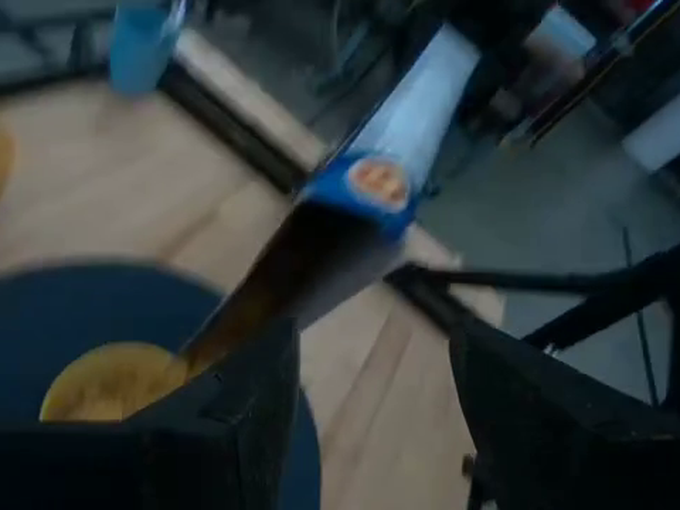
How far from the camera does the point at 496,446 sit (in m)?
0.082

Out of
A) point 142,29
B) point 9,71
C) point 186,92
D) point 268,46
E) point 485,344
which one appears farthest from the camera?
point 268,46

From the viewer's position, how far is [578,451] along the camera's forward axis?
0.196 ft

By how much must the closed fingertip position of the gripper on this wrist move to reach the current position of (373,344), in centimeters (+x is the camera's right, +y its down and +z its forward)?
(3.5, 10.2, 51.0)

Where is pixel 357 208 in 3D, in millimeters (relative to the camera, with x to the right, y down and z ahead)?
(7, -17, 172)

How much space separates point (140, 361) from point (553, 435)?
15.00 inches

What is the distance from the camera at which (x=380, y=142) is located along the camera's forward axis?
0.682 ft

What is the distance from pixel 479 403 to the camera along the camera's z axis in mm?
89

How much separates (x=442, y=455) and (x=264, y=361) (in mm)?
565

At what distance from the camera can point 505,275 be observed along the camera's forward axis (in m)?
0.635

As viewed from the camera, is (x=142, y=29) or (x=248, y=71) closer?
(x=142, y=29)

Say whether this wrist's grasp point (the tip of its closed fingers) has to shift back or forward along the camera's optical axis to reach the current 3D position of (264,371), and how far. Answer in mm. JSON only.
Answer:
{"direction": "back", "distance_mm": 35}

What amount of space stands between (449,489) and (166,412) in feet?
1.880

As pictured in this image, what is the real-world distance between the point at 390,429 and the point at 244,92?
59.3 cm

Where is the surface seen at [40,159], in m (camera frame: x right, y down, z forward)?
(-0.334, -0.106, 0.507)

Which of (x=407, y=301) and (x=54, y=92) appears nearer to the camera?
(x=54, y=92)

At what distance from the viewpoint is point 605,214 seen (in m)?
4.352

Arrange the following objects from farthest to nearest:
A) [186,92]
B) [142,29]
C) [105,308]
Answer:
[186,92] → [142,29] → [105,308]

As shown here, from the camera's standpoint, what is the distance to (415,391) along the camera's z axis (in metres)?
0.609

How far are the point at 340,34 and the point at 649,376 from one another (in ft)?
10.210

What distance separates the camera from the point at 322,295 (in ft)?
0.664

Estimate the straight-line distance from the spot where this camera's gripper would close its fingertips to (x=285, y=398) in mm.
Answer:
30

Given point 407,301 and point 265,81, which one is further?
point 265,81

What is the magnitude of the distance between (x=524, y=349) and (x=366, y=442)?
0.479 metres

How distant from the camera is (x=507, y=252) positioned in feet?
9.260

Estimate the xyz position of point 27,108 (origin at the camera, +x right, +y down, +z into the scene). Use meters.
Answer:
(-0.367, -0.172, 0.536)

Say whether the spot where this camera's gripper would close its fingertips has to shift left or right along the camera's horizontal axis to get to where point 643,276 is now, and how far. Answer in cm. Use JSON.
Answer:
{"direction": "right", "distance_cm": 36.0}
